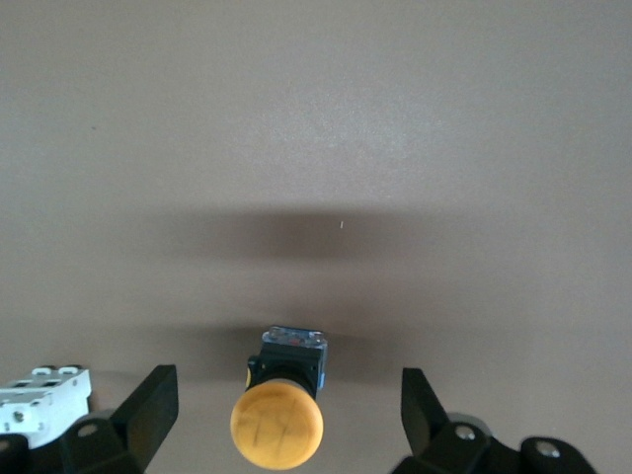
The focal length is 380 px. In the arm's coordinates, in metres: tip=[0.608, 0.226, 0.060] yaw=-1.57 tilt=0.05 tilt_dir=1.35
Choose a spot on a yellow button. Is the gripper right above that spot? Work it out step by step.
Yellow button: at (276, 425)
Going straight down, the gripper lands at: (293, 377)
Offset right in the image: about -0.007 m
Offset up in the image: about -0.017 m
Image right, in the arm's axes = (cos(yaw), sin(yaw)) = (cos(-1.57), sin(-1.57)) = (0.001, -1.000)
Image up, in the arm's axes = (-sin(yaw), cos(yaw)) = (1.000, 0.001)
Move = offset right * image right + offset up * image up = -0.007 * (0.001, -1.000) + (-0.017) * (1.000, 0.001) = (-0.017, 0.007) m
Goal = tip + move = (0.608, 0.226) + (-0.017, 0.007) = (0.591, 0.233) m
Distance to move = sqrt((-0.017)^2 + 0.007^2) = 0.018 m
Lined up (within 0.02 m)? 0.018 < 0.02, so yes
